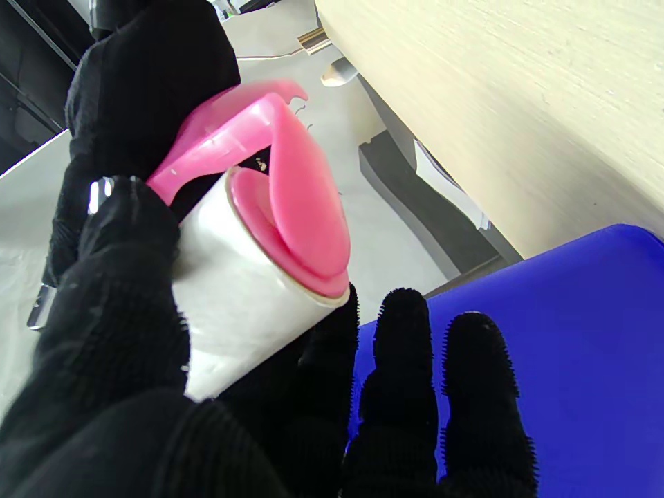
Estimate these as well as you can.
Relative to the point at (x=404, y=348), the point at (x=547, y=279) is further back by 141 mm.
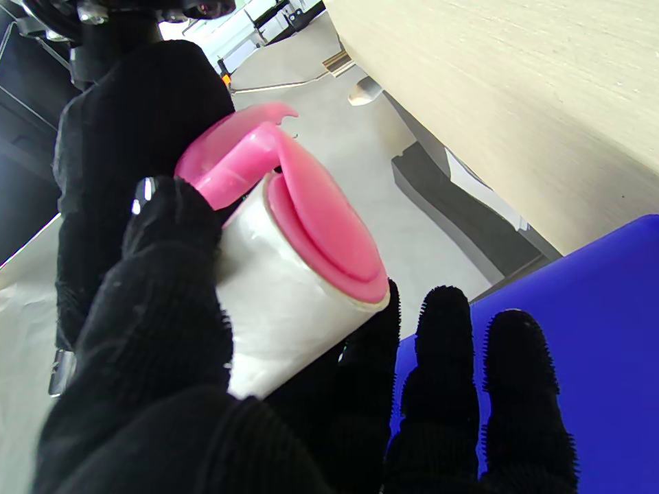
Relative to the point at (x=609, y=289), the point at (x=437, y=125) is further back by 335 mm.
